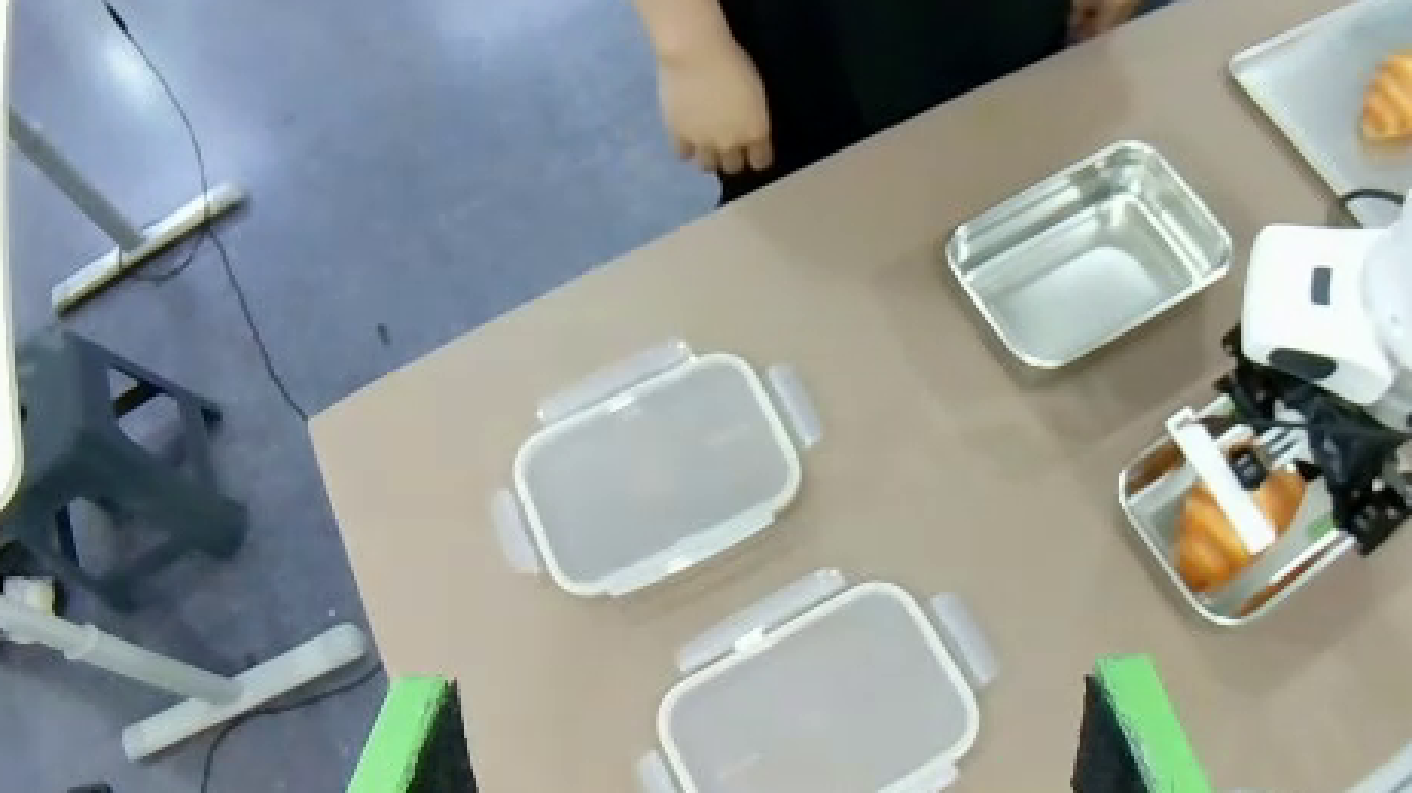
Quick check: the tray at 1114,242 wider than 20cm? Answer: No.
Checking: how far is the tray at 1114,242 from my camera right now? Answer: About 80.5cm.
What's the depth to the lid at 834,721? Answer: About 68.3cm.
